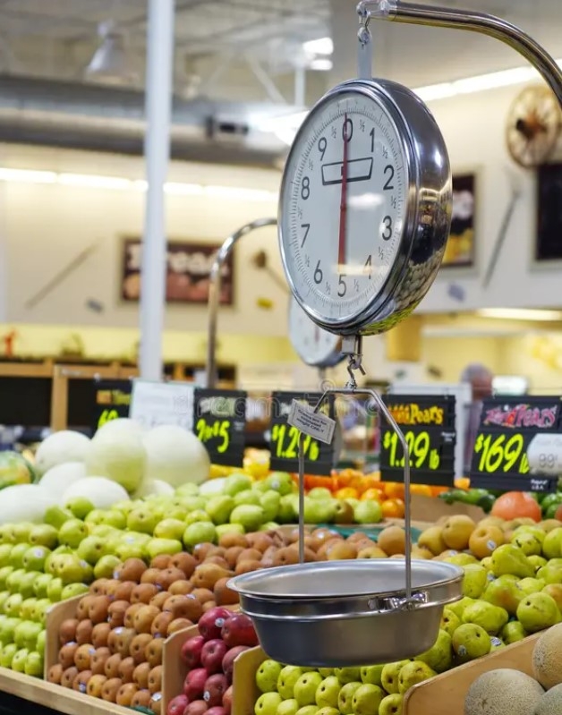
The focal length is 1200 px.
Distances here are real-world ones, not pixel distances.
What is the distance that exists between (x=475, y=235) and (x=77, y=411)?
614 centimetres

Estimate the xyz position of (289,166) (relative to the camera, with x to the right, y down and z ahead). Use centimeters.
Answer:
(1, -32, 200)

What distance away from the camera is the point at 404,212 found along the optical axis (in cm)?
172

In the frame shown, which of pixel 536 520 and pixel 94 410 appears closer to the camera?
pixel 536 520

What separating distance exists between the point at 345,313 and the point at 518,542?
2.98ft

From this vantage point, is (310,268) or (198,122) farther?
(198,122)

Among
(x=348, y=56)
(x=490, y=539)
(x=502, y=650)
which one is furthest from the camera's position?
(x=348, y=56)

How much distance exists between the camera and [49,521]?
11.2 feet

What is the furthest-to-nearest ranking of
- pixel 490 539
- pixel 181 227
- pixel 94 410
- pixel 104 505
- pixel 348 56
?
1. pixel 181 227
2. pixel 348 56
3. pixel 94 410
4. pixel 104 505
5. pixel 490 539

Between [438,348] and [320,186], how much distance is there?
12.8 m

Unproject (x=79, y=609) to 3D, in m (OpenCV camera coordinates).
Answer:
(-0.49, 0.62, 2.94)

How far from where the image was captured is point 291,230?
6.49ft

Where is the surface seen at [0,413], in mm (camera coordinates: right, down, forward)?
(-1247, 251, 5332)

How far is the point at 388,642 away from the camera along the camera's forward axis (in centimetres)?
160

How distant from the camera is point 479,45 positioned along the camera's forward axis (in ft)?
32.0

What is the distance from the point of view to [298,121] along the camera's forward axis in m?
11.9

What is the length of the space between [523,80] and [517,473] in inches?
312

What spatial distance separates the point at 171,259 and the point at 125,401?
9.04 metres

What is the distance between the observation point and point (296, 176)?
1984mm

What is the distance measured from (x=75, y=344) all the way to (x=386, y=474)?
33.6 ft

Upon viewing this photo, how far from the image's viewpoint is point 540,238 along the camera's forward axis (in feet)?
33.3

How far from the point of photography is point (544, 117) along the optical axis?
33.9ft

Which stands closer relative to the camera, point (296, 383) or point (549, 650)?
point (549, 650)
